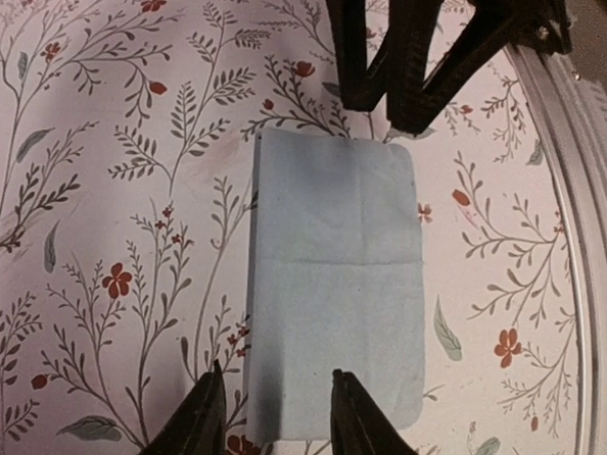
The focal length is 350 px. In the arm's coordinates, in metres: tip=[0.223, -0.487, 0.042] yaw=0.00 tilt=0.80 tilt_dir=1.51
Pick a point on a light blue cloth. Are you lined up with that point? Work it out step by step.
Light blue cloth: pixel (337, 287)
Spot straight below the gripper: (272, 374)
Error right in the image ≈ 0.027 m
Error up in the image ≈ 0.036 m
Image right, in the arm's axes = (cos(yaw), sin(yaw)) = (cos(0.00), sin(0.00)) = (1.000, 0.000)
Image up, in the arm's axes = (-sin(yaw), cos(yaw)) = (0.000, 1.000)
Move = error right * image right + error up * image up = 0.027 * (1.000, 0.000) + 0.036 * (0.000, 1.000) = (0.027, 0.036) m
Goal = tip + move = (0.223, -0.487) + (0.027, 0.036) = (0.250, -0.451) m
Length of the move = sqrt(0.027^2 + 0.036^2) = 0.045 m
Lined up (within 0.02 m)? 0.045 >= 0.02, so no
